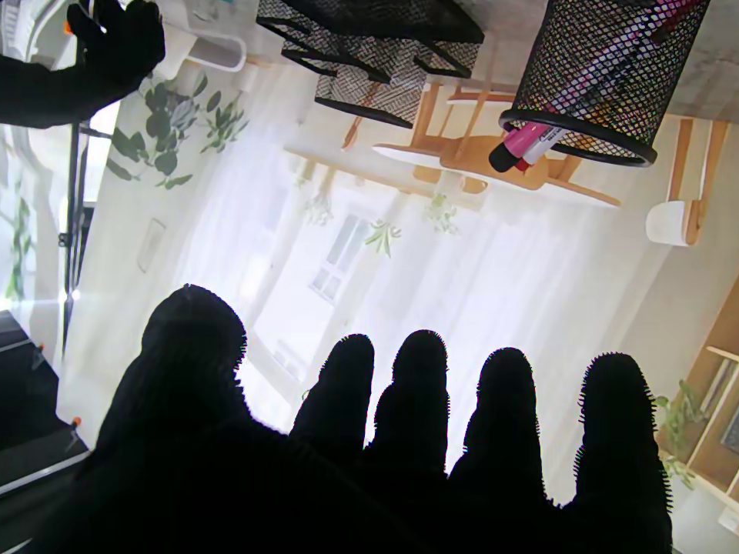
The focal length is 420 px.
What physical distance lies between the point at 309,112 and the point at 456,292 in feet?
1.72

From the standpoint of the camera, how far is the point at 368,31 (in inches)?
15.88

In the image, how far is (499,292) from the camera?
523 millimetres

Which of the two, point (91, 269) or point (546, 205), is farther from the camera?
point (91, 269)

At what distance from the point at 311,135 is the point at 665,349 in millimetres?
711

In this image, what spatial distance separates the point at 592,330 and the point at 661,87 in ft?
1.00

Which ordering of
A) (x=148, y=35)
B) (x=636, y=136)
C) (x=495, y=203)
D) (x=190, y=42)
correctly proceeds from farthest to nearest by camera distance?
(x=190, y=42), (x=495, y=203), (x=148, y=35), (x=636, y=136)

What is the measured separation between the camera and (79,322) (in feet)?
4.24

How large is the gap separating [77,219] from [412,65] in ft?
4.08

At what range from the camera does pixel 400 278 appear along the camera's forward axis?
24.67 inches

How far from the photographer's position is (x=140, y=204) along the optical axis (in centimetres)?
119.0

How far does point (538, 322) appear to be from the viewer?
486 mm

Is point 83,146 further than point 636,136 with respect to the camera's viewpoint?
Yes

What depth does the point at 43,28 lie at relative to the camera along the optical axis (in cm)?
113.8

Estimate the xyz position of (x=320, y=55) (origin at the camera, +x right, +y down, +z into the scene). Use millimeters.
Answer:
(-48, -225, 434)

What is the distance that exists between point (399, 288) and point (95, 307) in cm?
103.9

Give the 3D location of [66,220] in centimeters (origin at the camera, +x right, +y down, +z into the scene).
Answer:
(-89.0, -16.6, 131.4)

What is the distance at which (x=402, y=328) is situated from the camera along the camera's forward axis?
1.985 ft

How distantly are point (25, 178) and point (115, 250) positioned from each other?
1.992ft

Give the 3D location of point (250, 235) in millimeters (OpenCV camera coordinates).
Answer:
(-252, -90, 932)

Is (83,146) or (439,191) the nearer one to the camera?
(439,191)

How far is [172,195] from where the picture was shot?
1139 mm

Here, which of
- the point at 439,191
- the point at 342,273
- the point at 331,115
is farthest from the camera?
the point at 331,115
